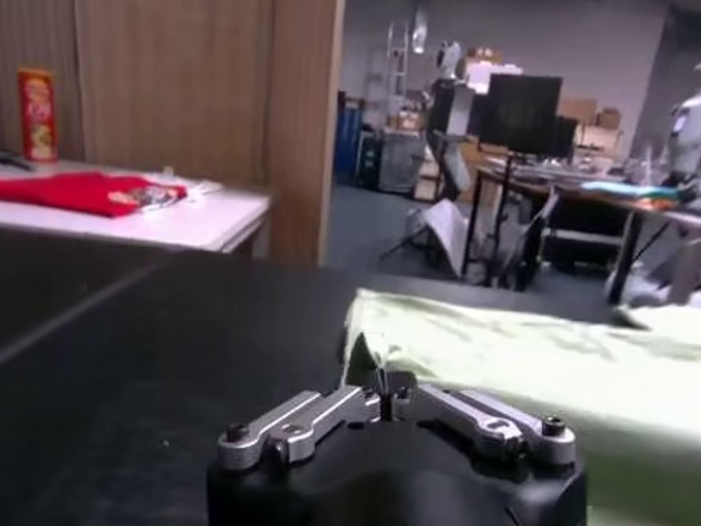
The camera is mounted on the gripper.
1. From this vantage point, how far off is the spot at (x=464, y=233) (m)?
The camera is separated from the spot at (x=464, y=233) by 3.53 metres.
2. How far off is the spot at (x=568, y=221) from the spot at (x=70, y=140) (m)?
A straight line from the spot at (x=70, y=140) to the spot at (x=568, y=221) would be 3.68 metres long.
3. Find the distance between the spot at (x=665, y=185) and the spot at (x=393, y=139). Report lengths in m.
Going straight from the spot at (x=665, y=185) to the spot at (x=393, y=139) covers 4.13 metres.
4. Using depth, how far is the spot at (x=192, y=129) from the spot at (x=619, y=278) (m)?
The direct distance between the spot at (x=192, y=129) and the spot at (x=619, y=278) works out to 2.08 metres.
